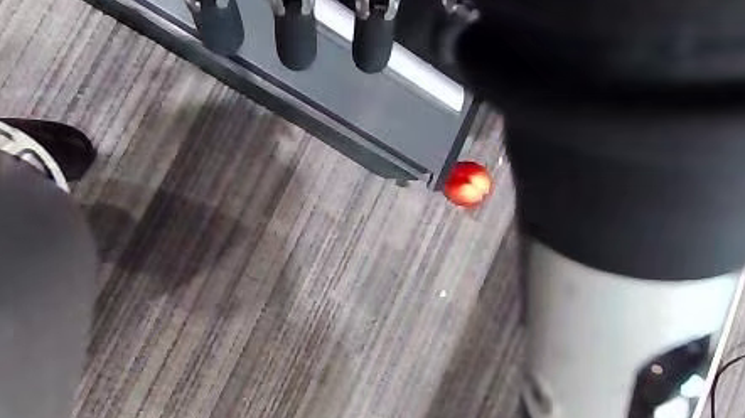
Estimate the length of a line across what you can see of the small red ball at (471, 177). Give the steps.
Actual size ≈ 6.3 cm
Opposite edges: (457, 207), (479, 161)
Size in the image = √((479 − 457)² + (207 − 161)²) = 51 px
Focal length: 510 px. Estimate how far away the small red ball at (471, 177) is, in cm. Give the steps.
Distance from the camera = focal length × actual size / size in the image = 510 × 6.3 / 51 = 63.0 cm
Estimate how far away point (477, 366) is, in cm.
69.3
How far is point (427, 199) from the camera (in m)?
0.66
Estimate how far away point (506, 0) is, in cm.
6.3
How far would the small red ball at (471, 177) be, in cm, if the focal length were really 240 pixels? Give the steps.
Distance from the camera = focal length × actual size / size in the image = 240 × 6.3 / 51 = 29.6 cm
